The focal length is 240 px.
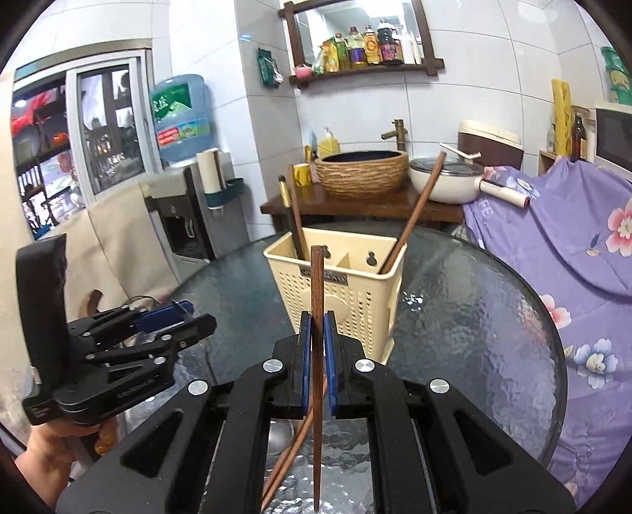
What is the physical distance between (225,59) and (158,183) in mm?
627

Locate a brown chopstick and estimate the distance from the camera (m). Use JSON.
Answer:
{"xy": [416, 210], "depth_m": 0.219}

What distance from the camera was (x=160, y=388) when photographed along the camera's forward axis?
0.334 ft

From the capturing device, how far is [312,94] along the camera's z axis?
3.567ft

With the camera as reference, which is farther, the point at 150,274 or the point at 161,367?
the point at 150,274

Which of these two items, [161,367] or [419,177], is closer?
[161,367]

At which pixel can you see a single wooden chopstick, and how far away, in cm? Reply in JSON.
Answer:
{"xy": [316, 317], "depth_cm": 12.1}

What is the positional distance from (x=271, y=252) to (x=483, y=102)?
1190 millimetres

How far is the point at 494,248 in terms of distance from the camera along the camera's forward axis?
589mm

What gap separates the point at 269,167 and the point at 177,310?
964mm

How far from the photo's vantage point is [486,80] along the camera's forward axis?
686 mm

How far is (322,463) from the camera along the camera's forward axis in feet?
0.602

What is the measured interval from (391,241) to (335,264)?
0.070 m

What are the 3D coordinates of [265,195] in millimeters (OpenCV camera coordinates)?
(-224, -265, 1049)

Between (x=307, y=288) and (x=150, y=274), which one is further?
(x=150, y=274)

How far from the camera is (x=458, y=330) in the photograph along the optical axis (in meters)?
0.307

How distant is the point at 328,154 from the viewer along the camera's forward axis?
3.793 ft

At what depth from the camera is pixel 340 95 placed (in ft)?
3.401

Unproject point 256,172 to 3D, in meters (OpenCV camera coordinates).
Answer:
(-0.260, -0.363, 1.004)
